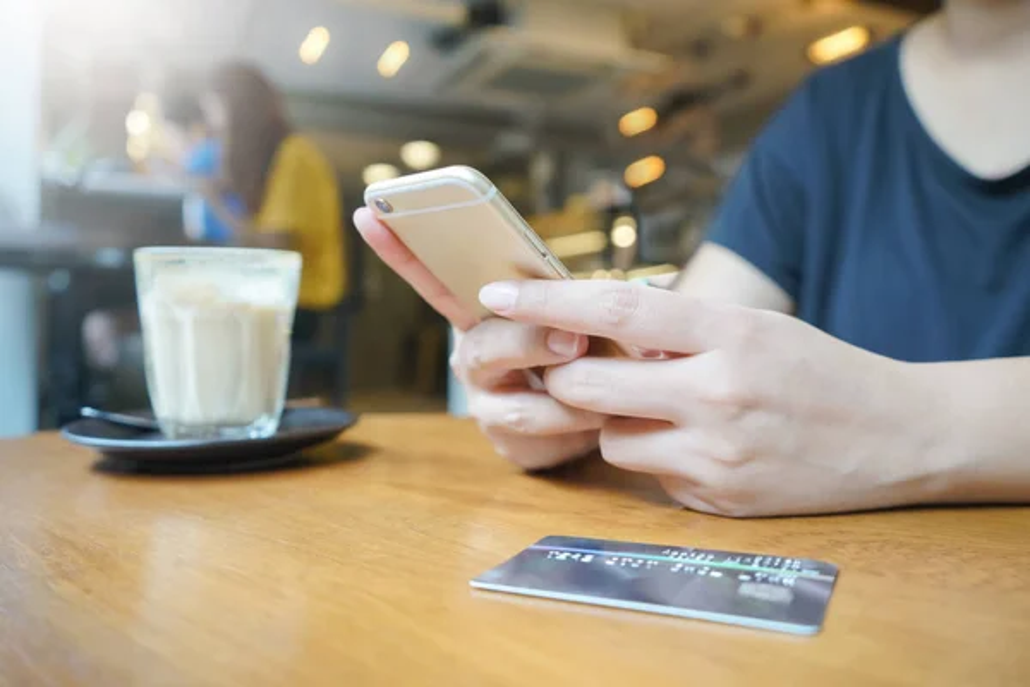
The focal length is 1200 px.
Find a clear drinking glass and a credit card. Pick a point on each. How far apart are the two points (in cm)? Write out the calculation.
Clear drinking glass: at (217, 337), depth ≈ 50.0 cm
Credit card: at (673, 581), depth ≈ 30.9 cm
Offset across the image ≈ 17.7 cm
Depth offset = 50.0 − 30.9 = 19.1 cm
Distance = √(offset across the image² + depth offset²) = √(17.7² + 19.1²) = 26.0 cm
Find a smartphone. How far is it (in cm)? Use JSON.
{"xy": [471, 236], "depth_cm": 38.5}
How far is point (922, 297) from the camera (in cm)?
59.9
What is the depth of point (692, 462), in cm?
38.0
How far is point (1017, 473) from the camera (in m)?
0.392
